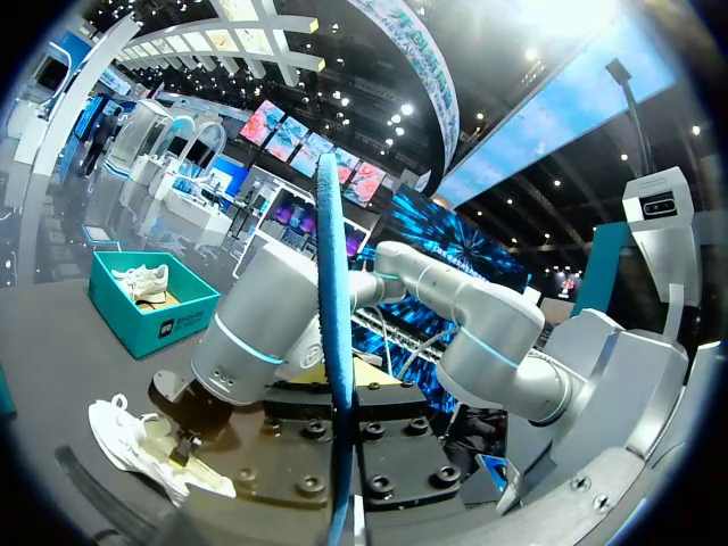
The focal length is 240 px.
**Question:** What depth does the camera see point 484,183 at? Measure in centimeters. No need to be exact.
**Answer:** 460 cm.

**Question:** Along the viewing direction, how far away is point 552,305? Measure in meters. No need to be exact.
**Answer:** 5.03 m.

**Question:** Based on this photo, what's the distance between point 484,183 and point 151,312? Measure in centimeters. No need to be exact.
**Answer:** 575 cm.

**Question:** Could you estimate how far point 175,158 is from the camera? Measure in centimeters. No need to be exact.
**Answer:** 392 cm.

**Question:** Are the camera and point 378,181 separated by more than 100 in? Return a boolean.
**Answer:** True

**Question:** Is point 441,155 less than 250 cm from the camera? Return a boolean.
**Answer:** False

